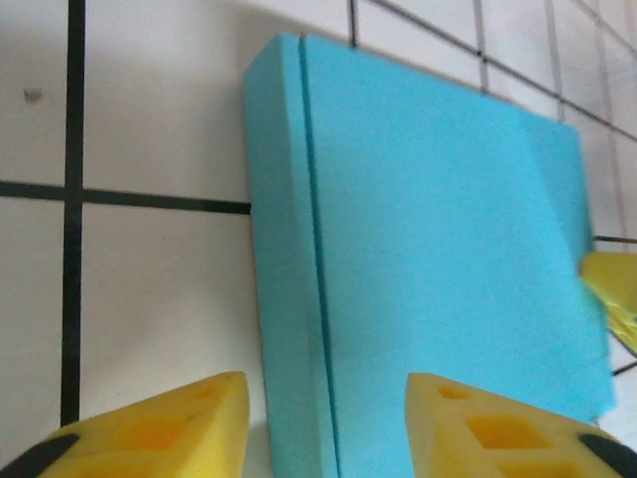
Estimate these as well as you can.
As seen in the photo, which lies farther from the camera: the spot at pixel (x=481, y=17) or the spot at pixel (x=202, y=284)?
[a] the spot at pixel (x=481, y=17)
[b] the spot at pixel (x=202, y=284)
a
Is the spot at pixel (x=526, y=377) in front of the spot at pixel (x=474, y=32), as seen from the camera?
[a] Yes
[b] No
a
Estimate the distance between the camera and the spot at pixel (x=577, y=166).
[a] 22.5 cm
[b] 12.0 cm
a
